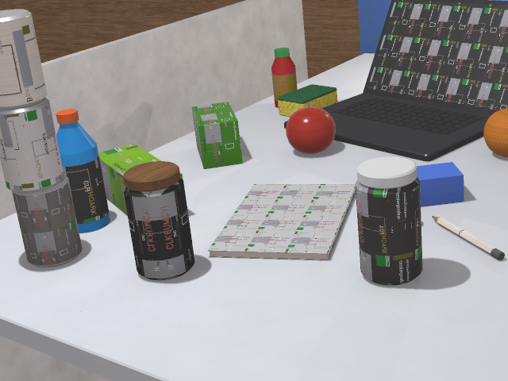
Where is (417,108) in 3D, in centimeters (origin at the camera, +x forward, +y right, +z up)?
(157.6, 30.4, 15.2)

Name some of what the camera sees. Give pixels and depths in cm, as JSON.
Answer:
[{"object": "bottle", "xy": [282, 74], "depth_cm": 168.7}]

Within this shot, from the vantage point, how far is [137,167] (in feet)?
3.456

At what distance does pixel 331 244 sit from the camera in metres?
1.081

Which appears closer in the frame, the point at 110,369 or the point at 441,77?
the point at 110,369

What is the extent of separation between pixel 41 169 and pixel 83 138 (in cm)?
13.3

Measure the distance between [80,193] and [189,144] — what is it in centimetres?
38.7

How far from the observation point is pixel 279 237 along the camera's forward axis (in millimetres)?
1115

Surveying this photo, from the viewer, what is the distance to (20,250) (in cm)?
118.8

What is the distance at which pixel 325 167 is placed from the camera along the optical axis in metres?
1.370

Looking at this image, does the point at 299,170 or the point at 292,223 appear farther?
the point at 299,170

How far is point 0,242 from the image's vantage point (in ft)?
4.006

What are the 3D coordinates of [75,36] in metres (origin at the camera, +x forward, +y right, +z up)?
(5.213, -1.093, 0.947)

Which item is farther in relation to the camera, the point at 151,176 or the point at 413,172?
the point at 151,176

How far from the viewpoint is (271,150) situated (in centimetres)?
147.8

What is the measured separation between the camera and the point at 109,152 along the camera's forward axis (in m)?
1.340

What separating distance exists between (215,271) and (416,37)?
2.614 ft

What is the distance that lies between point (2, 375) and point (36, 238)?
23.25 inches
